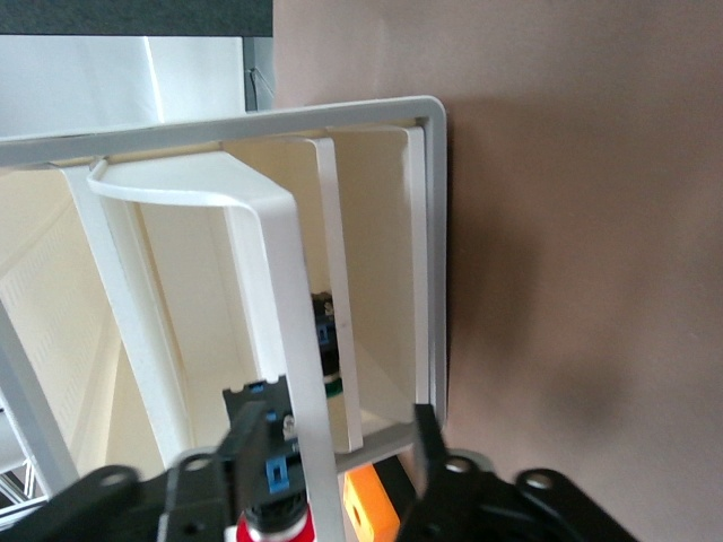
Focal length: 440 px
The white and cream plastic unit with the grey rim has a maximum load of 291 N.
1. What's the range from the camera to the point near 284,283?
13.4 centimeters
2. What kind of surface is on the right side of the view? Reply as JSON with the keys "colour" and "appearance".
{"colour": "brownish pink", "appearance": "plain and smooth, with soft shadows"}
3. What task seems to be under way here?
The gripper seems to be reaching for or handling part of the white plastic unit.
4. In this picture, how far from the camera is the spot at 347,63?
43.4 centimeters
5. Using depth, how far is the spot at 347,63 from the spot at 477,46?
20.3 centimeters
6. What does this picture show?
A black gripper is next to a white and cream plastic unit with a grey rim and curved inner panels, in front of a plain brownish surface.
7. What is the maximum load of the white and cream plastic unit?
291 N
